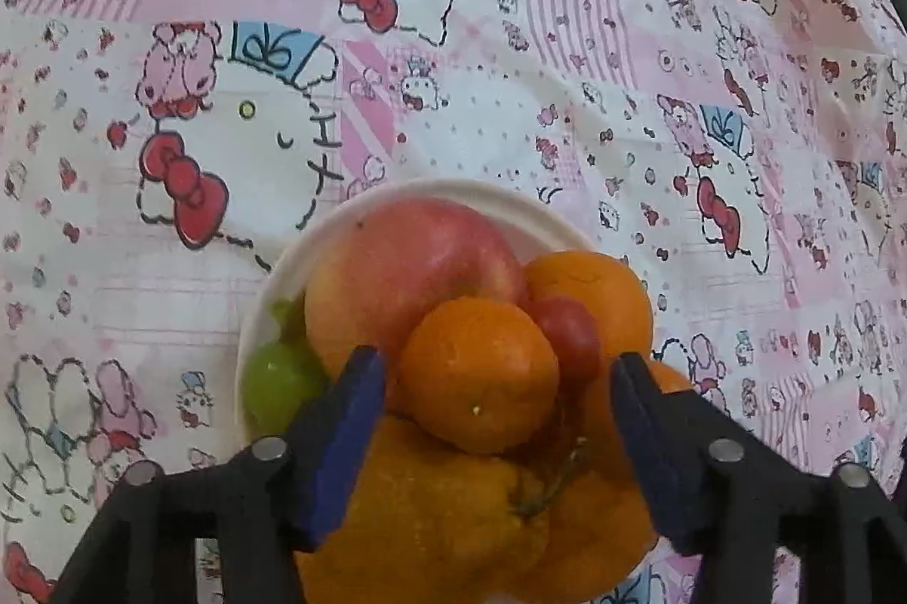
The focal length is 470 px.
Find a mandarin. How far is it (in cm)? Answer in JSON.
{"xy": [478, 371], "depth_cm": 11.4}
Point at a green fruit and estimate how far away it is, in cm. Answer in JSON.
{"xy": [281, 378], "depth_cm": 14.3}
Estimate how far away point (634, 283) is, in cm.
19.5
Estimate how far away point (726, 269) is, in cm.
30.3
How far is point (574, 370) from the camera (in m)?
0.149
